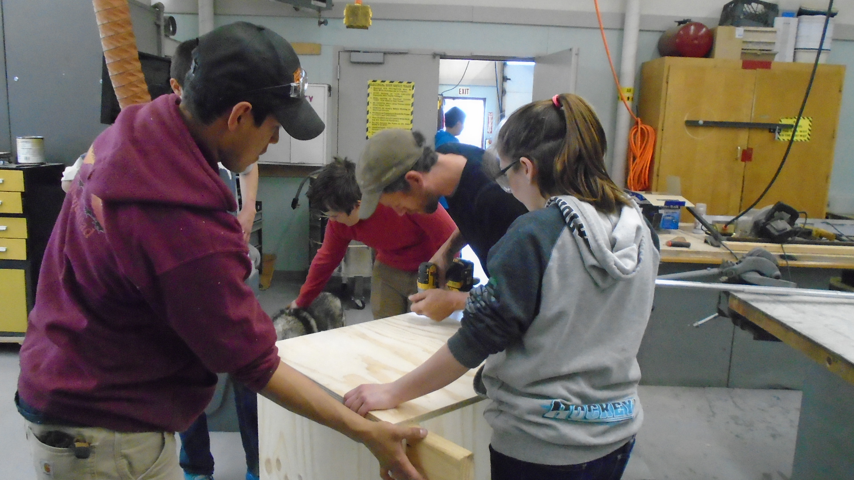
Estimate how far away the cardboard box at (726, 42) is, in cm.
427.7
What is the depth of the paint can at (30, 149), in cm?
322.5
